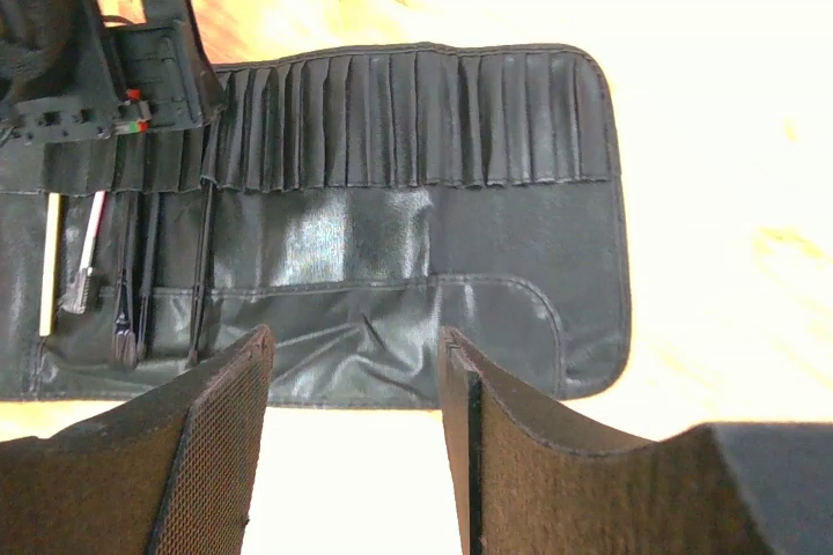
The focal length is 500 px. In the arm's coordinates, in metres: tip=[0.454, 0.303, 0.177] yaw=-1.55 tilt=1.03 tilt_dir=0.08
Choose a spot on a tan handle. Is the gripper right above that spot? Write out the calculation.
Tan handle: pixel (51, 278)
Spot straight below the gripper: (390, 346)
Offset right in the image ≈ -0.222 m
Offset up in the image ≈ 0.044 m
Image right, in the arm's axes = (cos(yaw), sin(yaw)) = (cos(-1.55), sin(-1.55)) = (0.021, -1.000)
Image up, in the arm's axes = (-sin(yaw), cos(yaw)) = (1.000, 0.021)
Move = offset right · image right + offset up · image up = -0.222 · (0.021, -1.000) + 0.044 · (1.000, 0.021) = (0.039, 0.223) m
New position = tip + move = (0.454, 0.303) + (0.039, 0.223) = (0.493, 0.526) m
Distance to move = √(0.039² + 0.223²) = 0.226 m
Lined up (within 0.02 m)? 0.226 ≥ 0.02, so no
